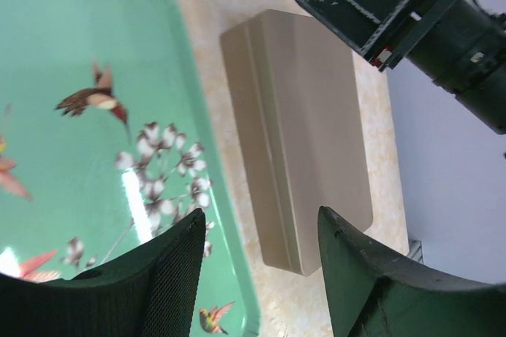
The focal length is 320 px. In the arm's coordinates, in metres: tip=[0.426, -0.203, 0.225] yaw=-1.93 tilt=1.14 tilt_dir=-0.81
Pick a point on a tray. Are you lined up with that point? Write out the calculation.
Tray: at (80, 188)
Going straight down, the gripper lands at: (114, 208)
Gap right in the picture ≈ -0.030 m
Gap up in the picture ≈ 0.018 m
Picture right, in the arm's axes = (cos(yaw), sin(yaw)) = (cos(-1.93), sin(-1.93)) = (-0.352, -0.936)
Picture up, in the arm's axes = (-sin(yaw), cos(yaw)) = (0.936, -0.352)
Move = gap right * picture right + gap up * picture up = -0.030 * (-0.352, -0.936) + 0.018 * (0.936, -0.352) = (0.027, 0.022) m
Goal = tip + move = (0.426, -0.203) + (0.027, 0.022) = (0.453, -0.181) m
Distance to move = sqrt(0.027^2 + 0.022^2) = 0.035 m
Lined up (within 0.02 m)? 0.035 >= 0.02, so no
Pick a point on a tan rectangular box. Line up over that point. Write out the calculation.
Tan rectangular box: at (287, 57)
Going straight down, the gripper lands at: (114, 208)
Gap right in the picture ≈ 0.165 m
Gap up in the picture ≈ 0.177 m
Picture right, in the arm's axes = (cos(yaw), sin(yaw)) = (cos(-1.93), sin(-1.93)) = (-0.352, -0.936)
Picture up, in the arm's axes = (-sin(yaw), cos(yaw)) = (0.936, -0.352)
Move = gap right * picture right + gap up * picture up = 0.165 * (-0.352, -0.936) + 0.177 * (0.936, -0.352) = (0.108, -0.217) m
Goal = tip + move = (0.426, -0.203) + (0.108, -0.217) = (0.534, -0.420) m
Distance to move = sqrt(0.108^2 + (-0.217)^2) = 0.242 m
Lined up to begin with (within 0.02 m)? 0.242 >= 0.02, so no
